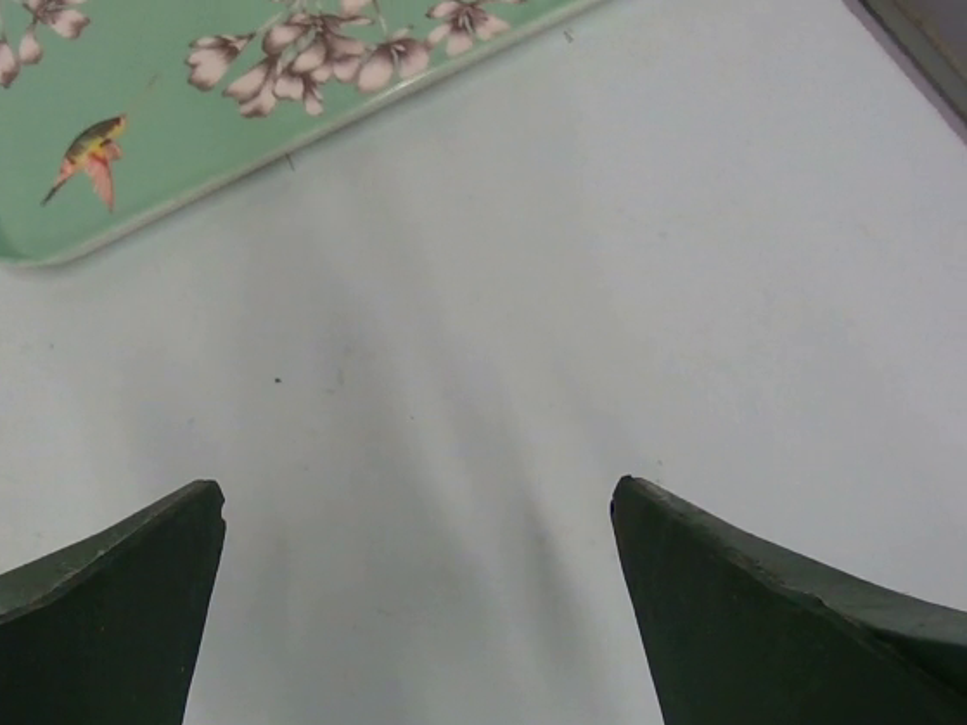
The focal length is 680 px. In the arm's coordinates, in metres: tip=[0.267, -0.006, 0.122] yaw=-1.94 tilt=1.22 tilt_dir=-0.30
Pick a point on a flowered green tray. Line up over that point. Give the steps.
Flowered green tray: at (42, 85)
Where the gripper would land: (476, 554)
Error right in the image: about -0.214 m
Error up in the image: about 0.241 m
Image right, in the arm's axes = (cos(yaw), sin(yaw)) = (cos(-1.94), sin(-1.94)) = (-0.361, -0.933)
Image up, in the arm's axes = (-sin(yaw), cos(yaw)) = (0.933, -0.361)
Move = error right * image right + error up * image up = -0.214 * (-0.361, -0.933) + 0.241 * (0.933, -0.361) = (0.302, 0.113) m
Target = tip + move = (0.267, -0.006) + (0.302, 0.113) = (0.569, 0.107) m
Length of the move = sqrt(0.302^2 + 0.113^2) = 0.322 m
Lined up to begin with (within 0.02 m)? 0.322 >= 0.02, so no
